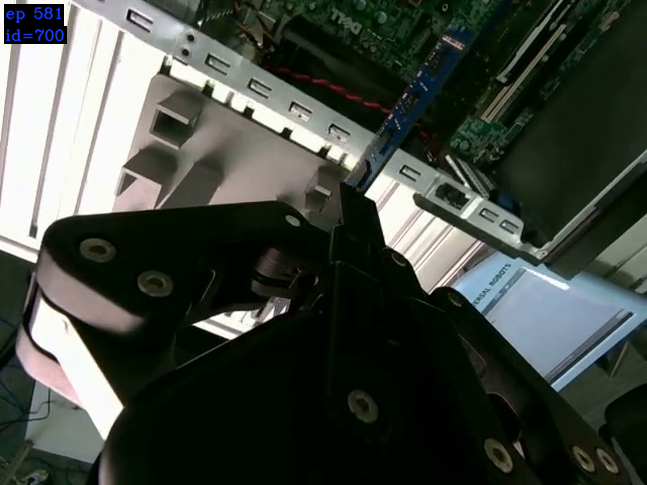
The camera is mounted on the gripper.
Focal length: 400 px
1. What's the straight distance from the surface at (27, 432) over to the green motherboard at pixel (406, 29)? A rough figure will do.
The distance is about 2485 millimeters.
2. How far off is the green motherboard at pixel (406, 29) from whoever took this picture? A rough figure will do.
Depth: 315 millimeters.
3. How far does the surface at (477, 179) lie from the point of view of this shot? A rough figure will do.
Depth: 328 millimeters.
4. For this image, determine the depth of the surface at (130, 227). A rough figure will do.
Roughly 86 millimeters from the viewpoint.
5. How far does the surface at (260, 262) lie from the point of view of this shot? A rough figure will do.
About 111 millimeters.
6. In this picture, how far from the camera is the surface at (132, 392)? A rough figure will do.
I'd estimate 68 millimeters.
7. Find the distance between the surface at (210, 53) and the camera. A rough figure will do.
It's 185 millimeters away.
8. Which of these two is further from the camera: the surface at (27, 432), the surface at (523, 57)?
The surface at (27, 432) is the more distant one.
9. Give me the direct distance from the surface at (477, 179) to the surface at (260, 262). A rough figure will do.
267 millimeters or so.
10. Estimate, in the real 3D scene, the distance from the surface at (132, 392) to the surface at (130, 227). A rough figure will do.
Approximately 35 millimeters.
